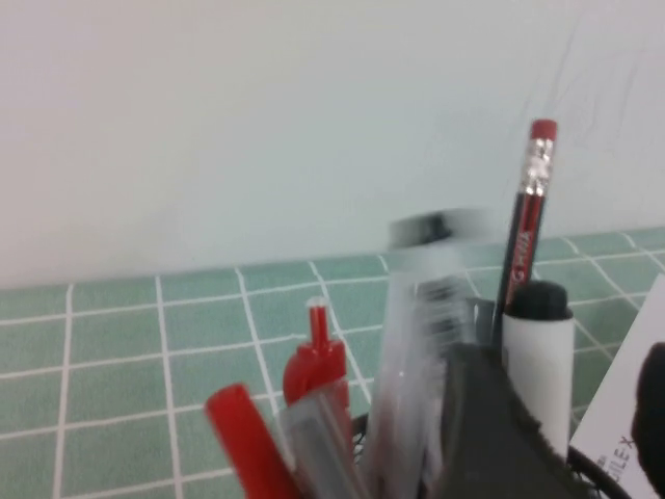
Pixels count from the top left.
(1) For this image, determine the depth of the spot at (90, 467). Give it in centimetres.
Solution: 27.2 cm
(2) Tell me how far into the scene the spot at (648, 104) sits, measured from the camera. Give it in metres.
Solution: 0.421 m
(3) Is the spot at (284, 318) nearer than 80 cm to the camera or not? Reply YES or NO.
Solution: YES
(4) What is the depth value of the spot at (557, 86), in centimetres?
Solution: 39.4 cm
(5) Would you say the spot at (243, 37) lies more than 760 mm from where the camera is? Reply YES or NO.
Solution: NO
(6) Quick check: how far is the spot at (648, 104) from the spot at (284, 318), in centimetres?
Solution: 28.1 cm
